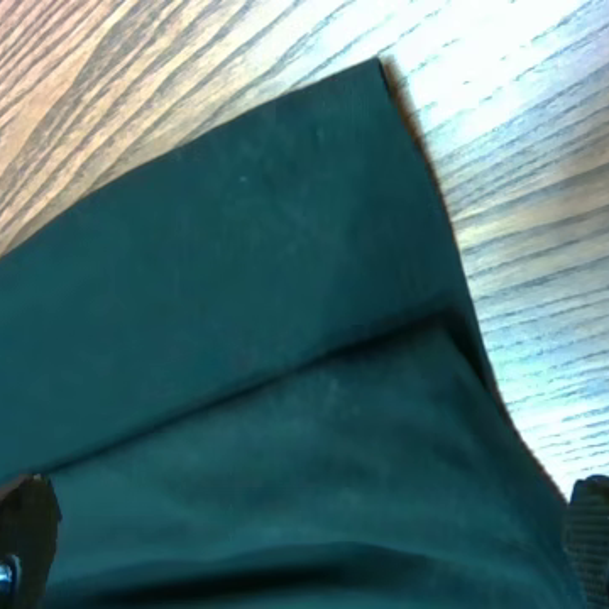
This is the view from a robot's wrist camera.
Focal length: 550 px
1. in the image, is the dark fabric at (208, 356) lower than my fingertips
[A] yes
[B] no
B
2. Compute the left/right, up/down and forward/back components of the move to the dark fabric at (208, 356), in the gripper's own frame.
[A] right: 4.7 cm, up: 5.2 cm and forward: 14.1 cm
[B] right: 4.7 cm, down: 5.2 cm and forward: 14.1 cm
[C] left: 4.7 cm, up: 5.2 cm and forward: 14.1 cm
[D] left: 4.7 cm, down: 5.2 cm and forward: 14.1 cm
D
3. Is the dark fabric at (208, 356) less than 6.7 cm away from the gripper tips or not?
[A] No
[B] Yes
A
